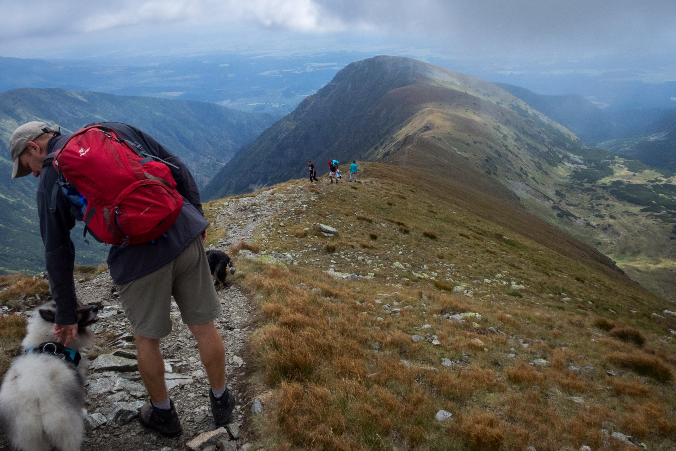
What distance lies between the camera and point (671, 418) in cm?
560

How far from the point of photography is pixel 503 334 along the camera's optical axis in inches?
352

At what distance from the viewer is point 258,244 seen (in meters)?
15.7

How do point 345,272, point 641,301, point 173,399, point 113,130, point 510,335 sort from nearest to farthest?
point 113,130
point 173,399
point 510,335
point 345,272
point 641,301

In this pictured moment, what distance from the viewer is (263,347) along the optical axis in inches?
219

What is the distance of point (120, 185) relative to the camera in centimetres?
302

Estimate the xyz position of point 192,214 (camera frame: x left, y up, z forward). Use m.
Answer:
(1.69, 0.13, 3.66)

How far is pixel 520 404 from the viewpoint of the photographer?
5262 millimetres

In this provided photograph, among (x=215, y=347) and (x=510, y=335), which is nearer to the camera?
(x=215, y=347)

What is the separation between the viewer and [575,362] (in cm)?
770

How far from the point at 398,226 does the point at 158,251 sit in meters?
20.7

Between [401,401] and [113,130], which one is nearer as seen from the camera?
[113,130]

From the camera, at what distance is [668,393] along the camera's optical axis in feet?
22.2

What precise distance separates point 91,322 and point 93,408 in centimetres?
117

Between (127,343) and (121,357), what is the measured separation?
2.92 ft

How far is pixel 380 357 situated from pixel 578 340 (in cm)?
720

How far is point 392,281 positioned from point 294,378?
9.83m

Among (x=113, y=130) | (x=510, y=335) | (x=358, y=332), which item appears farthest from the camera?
(x=510, y=335)

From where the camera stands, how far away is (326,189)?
28.2 meters

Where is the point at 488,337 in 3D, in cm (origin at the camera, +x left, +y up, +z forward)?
(-396, -296, 830)

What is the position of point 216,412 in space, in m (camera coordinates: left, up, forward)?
(1.59, -2.45, 4.14)

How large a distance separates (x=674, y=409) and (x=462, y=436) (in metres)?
5.21

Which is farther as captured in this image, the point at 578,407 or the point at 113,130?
the point at 578,407
